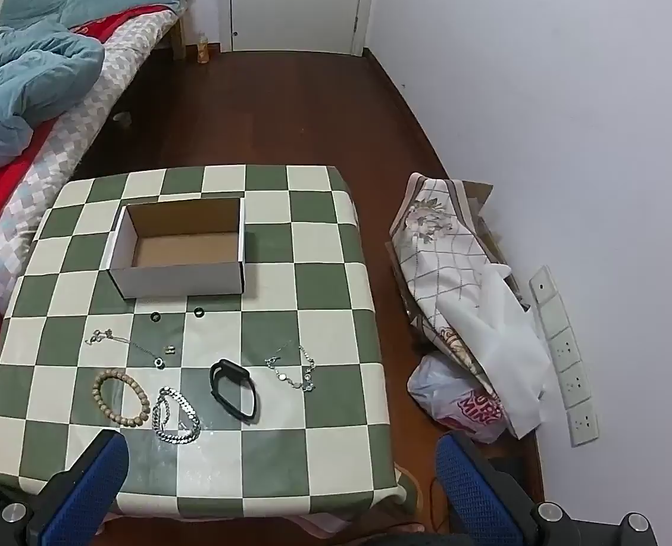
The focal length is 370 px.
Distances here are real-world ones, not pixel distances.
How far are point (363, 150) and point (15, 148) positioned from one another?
1.323 meters

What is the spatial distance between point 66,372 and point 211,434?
22.6 cm

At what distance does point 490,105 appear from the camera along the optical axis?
1.062m

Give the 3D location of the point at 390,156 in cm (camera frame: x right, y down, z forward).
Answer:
(25.2, -52.0, 157.5)

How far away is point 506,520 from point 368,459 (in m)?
0.375

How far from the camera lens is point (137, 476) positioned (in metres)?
0.331

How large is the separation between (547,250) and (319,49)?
212.8 centimetres

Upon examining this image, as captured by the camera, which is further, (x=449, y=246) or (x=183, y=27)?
(x=183, y=27)

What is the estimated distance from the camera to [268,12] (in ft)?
6.352

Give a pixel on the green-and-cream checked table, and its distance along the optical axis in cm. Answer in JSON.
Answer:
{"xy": [333, 459], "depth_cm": 39.1}

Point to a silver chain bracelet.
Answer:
[175, 415]

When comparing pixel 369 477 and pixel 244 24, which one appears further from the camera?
pixel 244 24

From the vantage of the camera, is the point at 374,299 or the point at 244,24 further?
the point at 244,24

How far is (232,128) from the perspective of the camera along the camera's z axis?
153.2cm

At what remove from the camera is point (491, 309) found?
2.544 feet

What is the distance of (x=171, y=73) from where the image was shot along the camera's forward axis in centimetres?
187.7

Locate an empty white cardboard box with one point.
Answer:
(181, 260)

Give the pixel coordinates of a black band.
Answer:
(234, 388)

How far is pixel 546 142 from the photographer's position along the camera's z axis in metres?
0.834

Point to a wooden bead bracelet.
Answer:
[121, 400]

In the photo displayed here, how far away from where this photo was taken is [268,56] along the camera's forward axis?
7.041 ft

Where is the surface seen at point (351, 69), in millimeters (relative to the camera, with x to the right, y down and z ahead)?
(145, -1344, 2154)
